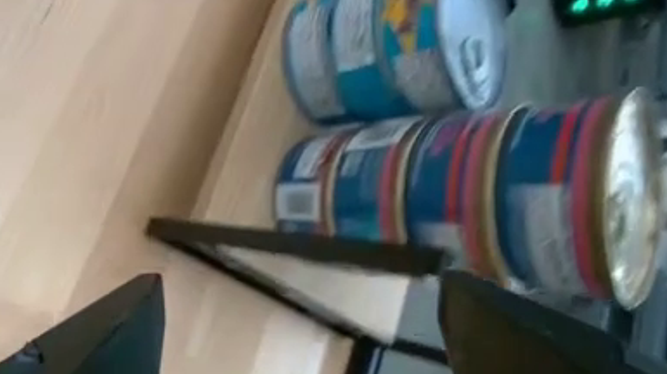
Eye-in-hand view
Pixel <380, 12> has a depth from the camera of 283mm.
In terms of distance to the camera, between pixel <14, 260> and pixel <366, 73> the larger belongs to pixel <366, 73>.
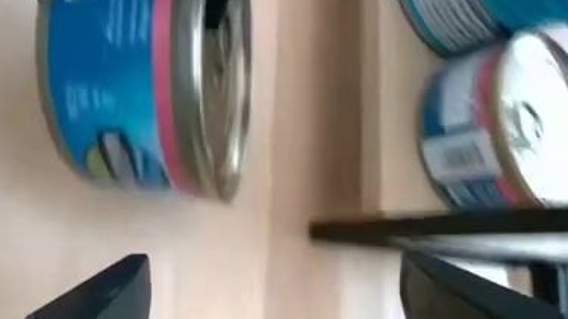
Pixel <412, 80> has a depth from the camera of 249mm.
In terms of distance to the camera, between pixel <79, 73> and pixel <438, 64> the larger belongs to pixel <438, 64>.
